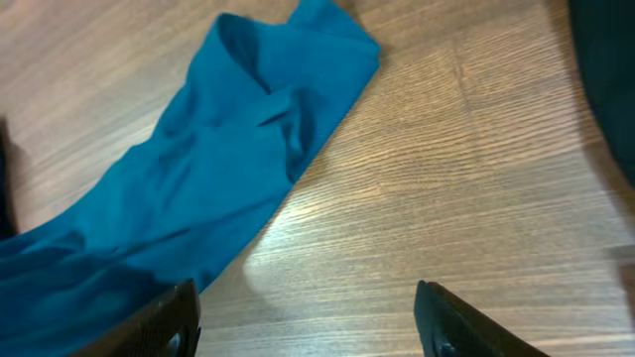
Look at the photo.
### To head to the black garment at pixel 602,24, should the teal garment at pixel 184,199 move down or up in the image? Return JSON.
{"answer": "up"}

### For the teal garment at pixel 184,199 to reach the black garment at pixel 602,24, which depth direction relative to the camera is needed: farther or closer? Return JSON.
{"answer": "closer"}

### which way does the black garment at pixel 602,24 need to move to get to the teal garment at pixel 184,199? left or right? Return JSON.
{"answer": "left"}

